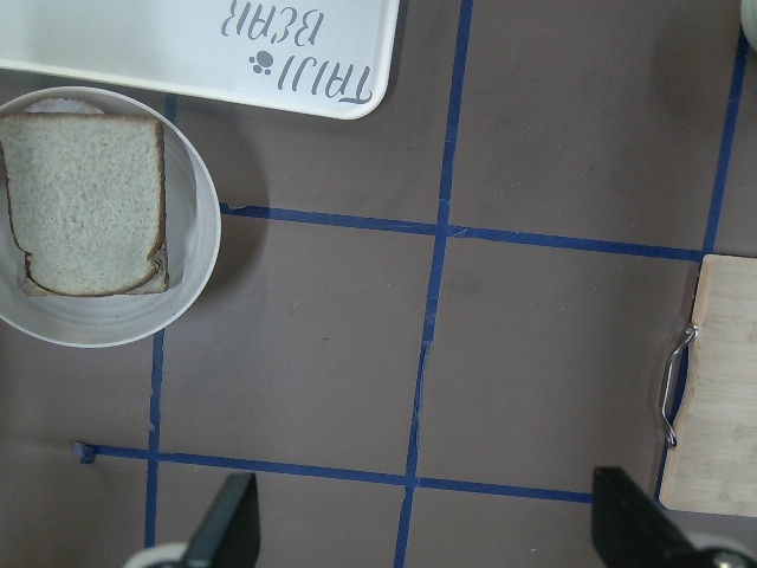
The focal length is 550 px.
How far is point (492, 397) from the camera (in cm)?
51.0
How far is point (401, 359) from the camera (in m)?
0.506
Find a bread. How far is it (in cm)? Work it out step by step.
Pixel: (85, 176)
Edges: (80, 113), (88, 295)
Apparent span = √((88 − 80)² + (295 − 113)²) = 182 px
Actual span ≈ 14.7 cm
Distance from the camera = focal length × actual span / apparent span = 550 × 14.7 / 182 = 44.4 cm
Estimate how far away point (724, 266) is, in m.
0.479
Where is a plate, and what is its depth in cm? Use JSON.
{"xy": [114, 320], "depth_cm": 48.5}
